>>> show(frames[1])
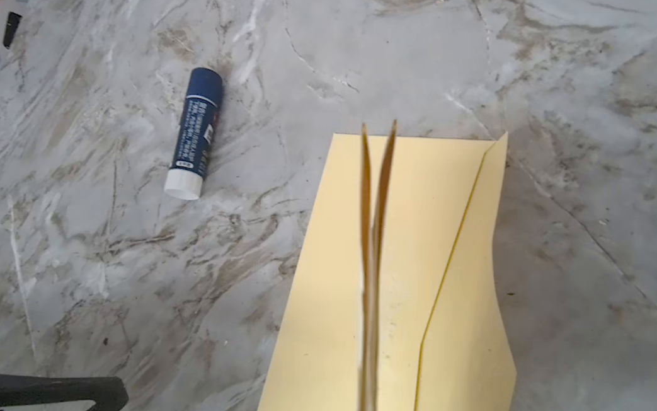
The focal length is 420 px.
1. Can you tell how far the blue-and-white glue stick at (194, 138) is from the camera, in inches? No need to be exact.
13
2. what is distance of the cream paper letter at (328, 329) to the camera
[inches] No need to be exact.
10
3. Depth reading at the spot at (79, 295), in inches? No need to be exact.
15
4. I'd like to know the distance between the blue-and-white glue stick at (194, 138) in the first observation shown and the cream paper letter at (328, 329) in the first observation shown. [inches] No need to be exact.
7
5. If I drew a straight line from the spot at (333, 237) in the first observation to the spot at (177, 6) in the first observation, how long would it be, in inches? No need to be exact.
12
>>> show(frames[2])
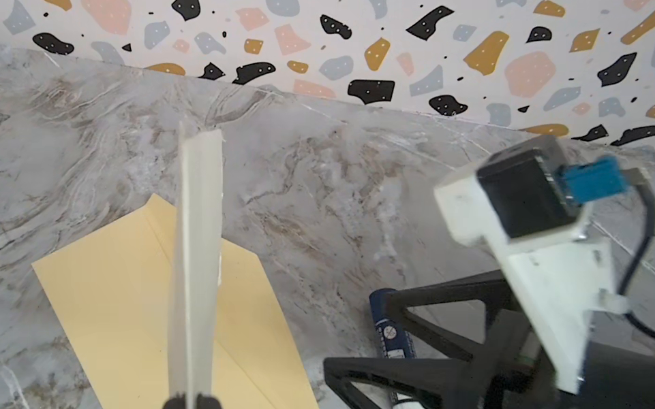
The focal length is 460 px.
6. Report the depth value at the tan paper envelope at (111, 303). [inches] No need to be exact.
13
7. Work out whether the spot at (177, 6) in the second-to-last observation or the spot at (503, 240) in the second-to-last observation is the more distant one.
spot at (177, 6) in the second-to-last observation
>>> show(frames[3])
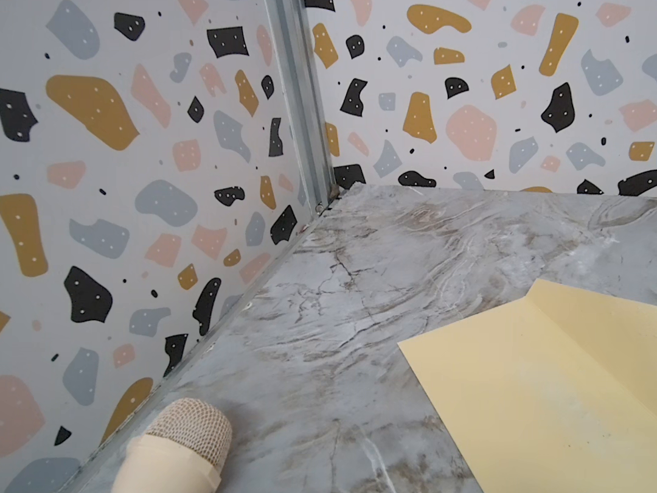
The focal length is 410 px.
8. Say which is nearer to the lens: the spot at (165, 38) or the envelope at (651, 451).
envelope at (651, 451)
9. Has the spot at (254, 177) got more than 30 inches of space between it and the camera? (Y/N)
N
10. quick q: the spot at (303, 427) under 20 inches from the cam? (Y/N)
Y
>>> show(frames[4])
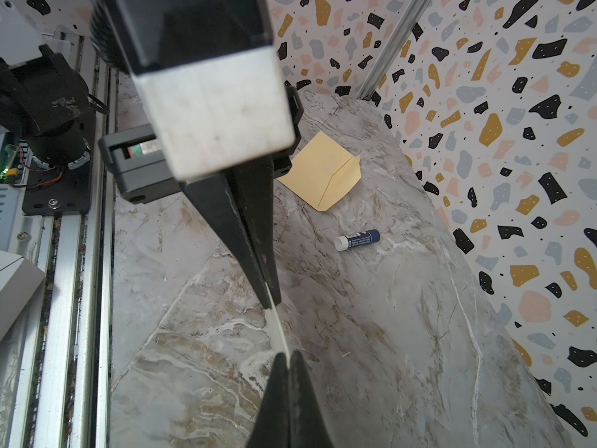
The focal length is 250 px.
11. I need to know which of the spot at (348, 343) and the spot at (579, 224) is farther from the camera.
spot at (579, 224)
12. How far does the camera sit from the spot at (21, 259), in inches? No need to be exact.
10
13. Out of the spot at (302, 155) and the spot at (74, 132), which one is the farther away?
spot at (302, 155)
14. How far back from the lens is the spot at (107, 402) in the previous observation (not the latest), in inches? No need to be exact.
13
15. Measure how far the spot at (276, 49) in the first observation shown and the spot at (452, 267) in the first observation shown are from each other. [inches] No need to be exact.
9
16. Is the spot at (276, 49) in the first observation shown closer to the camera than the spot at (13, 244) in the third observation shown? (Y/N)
N
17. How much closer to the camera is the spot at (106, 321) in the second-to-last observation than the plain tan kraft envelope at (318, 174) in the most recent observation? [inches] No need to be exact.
9
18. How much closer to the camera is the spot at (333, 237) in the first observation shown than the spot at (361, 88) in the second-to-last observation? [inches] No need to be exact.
10
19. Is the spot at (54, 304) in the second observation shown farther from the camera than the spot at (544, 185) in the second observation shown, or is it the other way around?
spot at (54, 304) in the second observation shown
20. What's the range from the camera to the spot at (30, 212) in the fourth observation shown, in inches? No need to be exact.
13
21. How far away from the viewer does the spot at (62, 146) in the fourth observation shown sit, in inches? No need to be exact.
13
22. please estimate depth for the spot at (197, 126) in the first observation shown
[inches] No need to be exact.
13
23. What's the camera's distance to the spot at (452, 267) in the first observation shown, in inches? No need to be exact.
9
